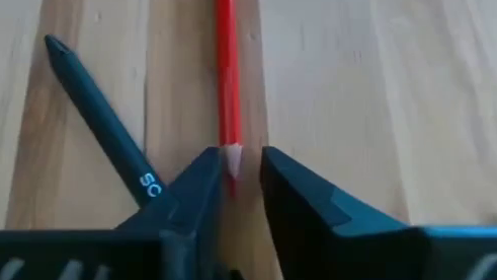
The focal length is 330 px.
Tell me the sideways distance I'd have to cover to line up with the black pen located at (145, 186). 3.2cm left
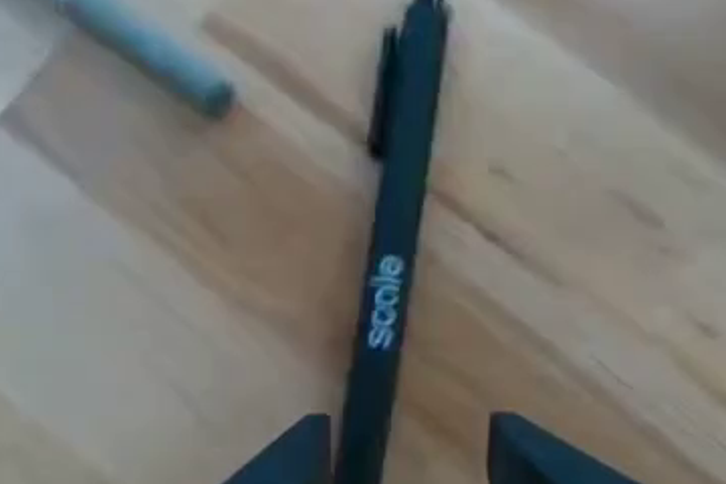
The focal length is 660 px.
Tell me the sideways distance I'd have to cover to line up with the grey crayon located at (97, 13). 6.6cm left
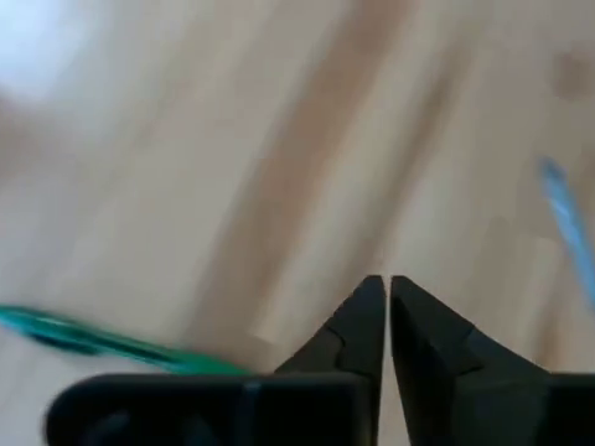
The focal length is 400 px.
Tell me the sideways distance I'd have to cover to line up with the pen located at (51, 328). 16.4cm left
